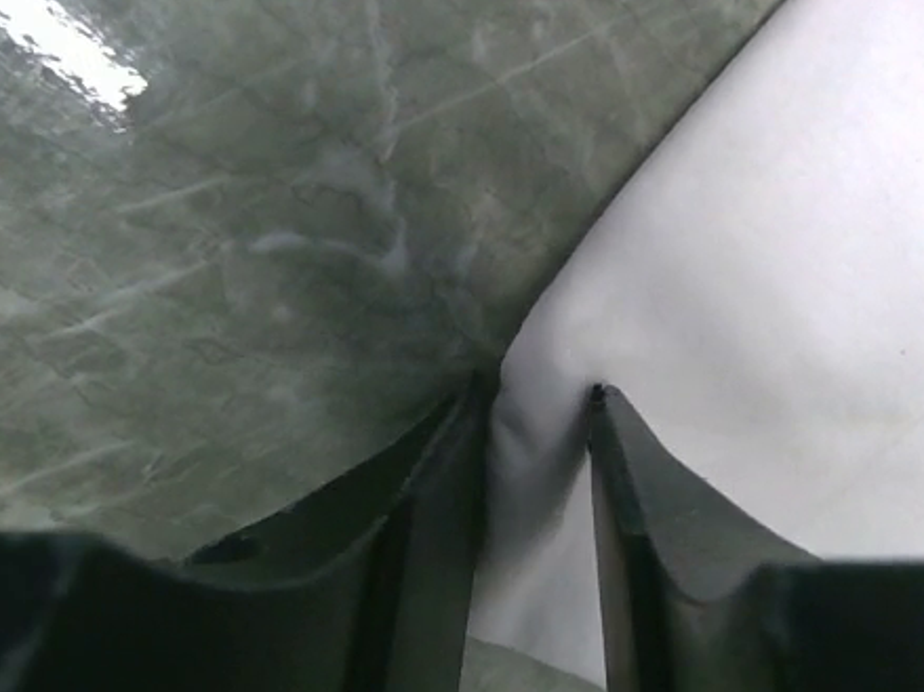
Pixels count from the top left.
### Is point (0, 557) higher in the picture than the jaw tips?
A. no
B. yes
A

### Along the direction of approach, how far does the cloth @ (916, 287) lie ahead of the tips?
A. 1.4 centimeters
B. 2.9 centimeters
B

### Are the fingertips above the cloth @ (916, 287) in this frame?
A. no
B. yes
A

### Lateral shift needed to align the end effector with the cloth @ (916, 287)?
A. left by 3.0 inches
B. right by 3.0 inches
B

